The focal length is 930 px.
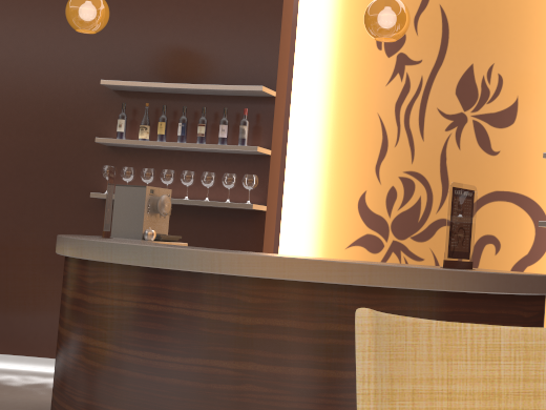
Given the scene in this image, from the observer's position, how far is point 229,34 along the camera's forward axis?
7216 millimetres

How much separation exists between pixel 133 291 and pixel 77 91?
11.3 ft

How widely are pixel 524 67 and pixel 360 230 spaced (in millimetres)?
1801

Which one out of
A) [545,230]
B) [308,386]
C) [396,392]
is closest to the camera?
[396,392]

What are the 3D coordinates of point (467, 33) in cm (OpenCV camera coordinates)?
(149, -132, 706)

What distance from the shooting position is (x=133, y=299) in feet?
14.5

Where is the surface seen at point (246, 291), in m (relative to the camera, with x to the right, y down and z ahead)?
(-0.12, 0.39, 4.17)

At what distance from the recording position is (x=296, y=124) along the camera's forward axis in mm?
7851

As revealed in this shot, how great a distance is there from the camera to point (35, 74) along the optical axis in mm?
7505

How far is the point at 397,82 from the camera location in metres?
7.36

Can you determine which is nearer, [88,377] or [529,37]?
[88,377]

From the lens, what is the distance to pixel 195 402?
4.21 m

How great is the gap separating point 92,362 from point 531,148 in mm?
3678

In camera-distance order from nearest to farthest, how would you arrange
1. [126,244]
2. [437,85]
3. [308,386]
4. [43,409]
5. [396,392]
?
1. [396,392]
2. [308,386]
3. [126,244]
4. [43,409]
5. [437,85]

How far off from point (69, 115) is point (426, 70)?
2.84 meters

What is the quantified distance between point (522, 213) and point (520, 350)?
432 centimetres

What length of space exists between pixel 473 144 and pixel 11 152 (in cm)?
362

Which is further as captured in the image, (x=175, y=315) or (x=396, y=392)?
(x=175, y=315)

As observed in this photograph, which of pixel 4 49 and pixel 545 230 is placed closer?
pixel 545 230

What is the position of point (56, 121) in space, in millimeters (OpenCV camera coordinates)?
(-1717, -663, 7476)

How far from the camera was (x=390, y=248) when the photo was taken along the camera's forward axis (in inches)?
287

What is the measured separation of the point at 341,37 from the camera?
7667mm

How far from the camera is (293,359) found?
412cm
